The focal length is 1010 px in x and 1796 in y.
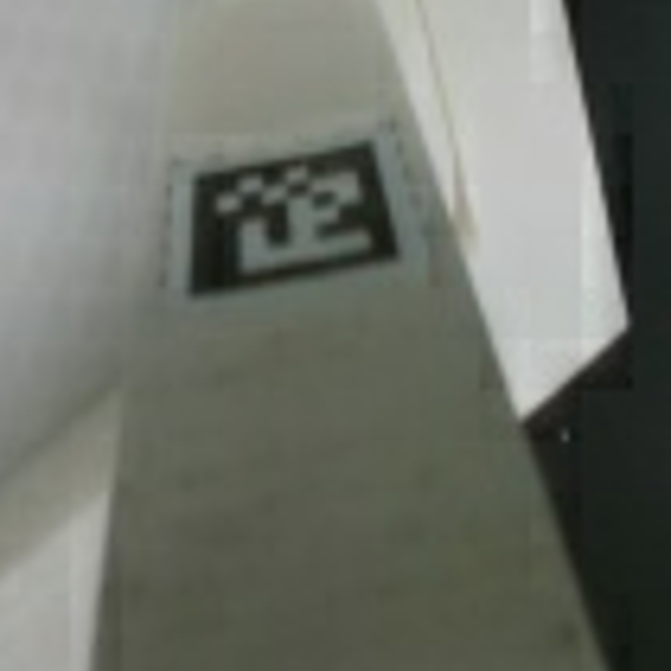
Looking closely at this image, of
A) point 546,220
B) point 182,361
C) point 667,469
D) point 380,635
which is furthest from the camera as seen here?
point 667,469

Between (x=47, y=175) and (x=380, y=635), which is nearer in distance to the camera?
(x=380, y=635)

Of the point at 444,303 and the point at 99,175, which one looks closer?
the point at 444,303

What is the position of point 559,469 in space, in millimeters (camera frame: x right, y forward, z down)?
(48, 220, 16)

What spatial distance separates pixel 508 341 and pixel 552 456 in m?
0.04

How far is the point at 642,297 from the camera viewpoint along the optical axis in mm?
213

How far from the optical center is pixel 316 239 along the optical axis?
0.11 m

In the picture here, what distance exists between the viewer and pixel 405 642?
0.226 ft

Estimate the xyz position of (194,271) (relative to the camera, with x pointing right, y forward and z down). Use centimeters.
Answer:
(-1.5, 10.5, -0.4)

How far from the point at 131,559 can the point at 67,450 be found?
0.389 ft

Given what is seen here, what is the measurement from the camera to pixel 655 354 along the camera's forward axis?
21.7 cm

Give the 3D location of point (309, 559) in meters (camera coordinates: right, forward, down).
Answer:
(-0.002, 0.075, 0.009)

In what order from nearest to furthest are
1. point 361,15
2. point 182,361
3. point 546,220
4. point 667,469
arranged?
point 182,361, point 361,15, point 546,220, point 667,469

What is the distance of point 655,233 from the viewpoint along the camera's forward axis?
211 millimetres

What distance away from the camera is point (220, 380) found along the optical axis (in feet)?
0.30

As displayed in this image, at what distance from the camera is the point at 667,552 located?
0.748ft

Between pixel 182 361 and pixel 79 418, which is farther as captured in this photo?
pixel 79 418

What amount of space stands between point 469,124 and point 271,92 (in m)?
0.05

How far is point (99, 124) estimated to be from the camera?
189 mm

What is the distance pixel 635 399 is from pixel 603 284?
45 mm

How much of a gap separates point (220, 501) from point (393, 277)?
0.03 m

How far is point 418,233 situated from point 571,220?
0.258ft

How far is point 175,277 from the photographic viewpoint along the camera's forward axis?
0.10 m
